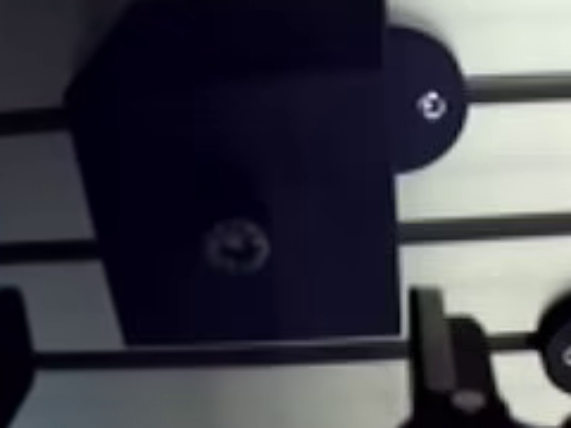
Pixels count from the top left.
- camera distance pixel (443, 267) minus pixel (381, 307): 8.0 cm
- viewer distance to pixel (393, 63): 26.0 cm
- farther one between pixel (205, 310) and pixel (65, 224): pixel (65, 224)
